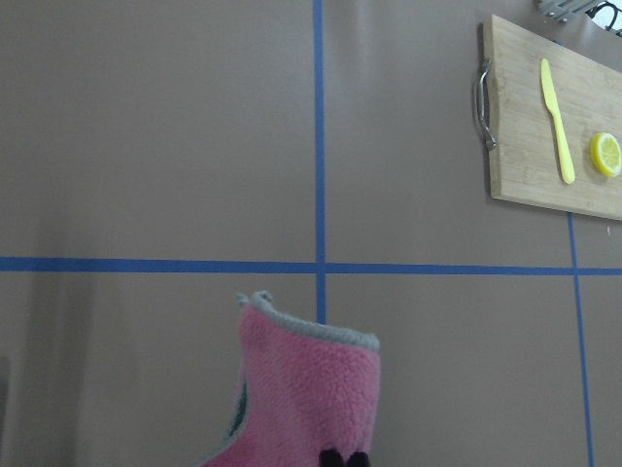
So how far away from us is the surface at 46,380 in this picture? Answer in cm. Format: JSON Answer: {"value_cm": 31.1}
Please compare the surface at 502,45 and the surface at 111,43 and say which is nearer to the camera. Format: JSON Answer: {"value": "surface at 111,43"}
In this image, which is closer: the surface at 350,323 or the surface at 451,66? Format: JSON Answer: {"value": "surface at 350,323"}
